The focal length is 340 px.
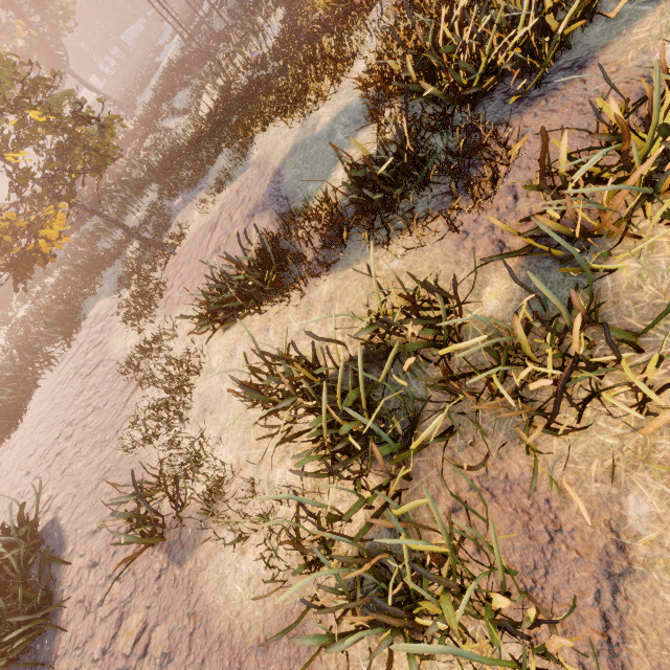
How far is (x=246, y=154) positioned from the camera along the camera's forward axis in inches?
428

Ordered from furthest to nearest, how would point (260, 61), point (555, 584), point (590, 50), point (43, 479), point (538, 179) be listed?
point (260, 61), point (43, 479), point (590, 50), point (538, 179), point (555, 584)

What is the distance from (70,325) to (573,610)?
1643 cm

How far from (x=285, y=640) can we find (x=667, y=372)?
188 inches

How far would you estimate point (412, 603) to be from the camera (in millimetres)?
3148

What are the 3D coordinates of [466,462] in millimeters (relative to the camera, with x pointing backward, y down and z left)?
(-3617, 1373, -1419)

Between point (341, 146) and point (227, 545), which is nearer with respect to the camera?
point (227, 545)

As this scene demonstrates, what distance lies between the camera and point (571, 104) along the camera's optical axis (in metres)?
4.43

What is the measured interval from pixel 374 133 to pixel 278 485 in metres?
6.39

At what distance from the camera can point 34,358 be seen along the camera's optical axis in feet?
43.5

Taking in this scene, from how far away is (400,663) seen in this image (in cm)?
317

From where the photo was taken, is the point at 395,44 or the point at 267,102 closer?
the point at 395,44

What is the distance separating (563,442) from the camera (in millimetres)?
3172

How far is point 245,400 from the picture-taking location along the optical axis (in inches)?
214

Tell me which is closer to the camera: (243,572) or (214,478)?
(243,572)

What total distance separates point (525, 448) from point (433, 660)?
2.00m

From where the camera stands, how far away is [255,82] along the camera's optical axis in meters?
16.1

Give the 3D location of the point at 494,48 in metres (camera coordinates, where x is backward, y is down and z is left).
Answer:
(-5.10, -4.36, -2.43)

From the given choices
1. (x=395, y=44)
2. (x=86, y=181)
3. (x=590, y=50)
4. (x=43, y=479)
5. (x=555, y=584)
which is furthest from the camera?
(x=86, y=181)

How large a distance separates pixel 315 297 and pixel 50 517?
25.2 ft

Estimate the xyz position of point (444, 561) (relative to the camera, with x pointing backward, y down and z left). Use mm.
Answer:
(-2988, 2022, -976)

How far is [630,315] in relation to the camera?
10.6 feet

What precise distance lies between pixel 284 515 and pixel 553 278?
4.57 meters
